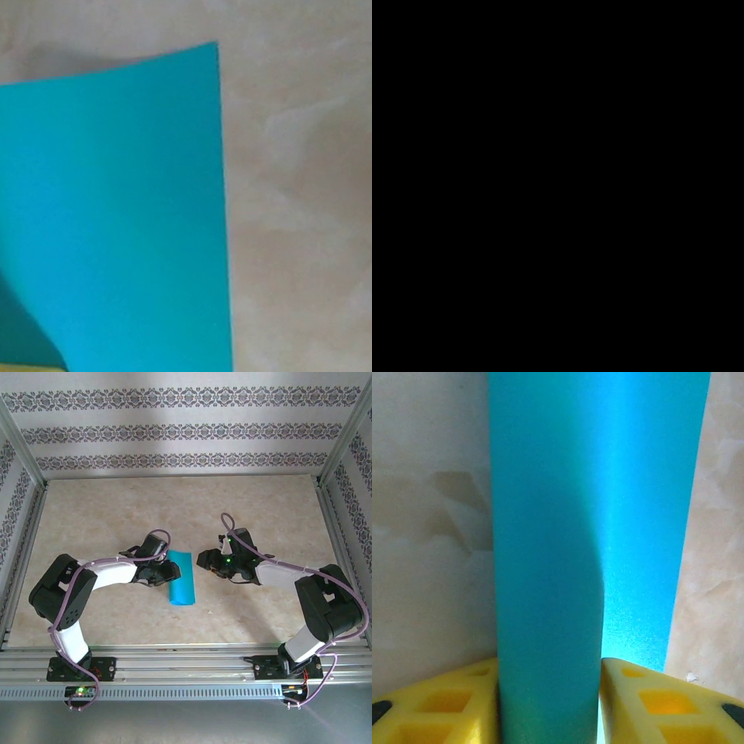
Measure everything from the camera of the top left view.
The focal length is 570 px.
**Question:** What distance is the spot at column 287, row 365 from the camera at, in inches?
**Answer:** 5in

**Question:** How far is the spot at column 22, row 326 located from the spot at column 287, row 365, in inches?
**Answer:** 3in

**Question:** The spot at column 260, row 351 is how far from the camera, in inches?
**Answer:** 6in

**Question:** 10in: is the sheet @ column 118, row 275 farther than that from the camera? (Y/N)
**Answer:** N

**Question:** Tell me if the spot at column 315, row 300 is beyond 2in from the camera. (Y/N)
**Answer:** Y

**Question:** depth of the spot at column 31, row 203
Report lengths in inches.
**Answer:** 7in

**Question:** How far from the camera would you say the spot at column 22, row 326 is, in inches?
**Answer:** 7in

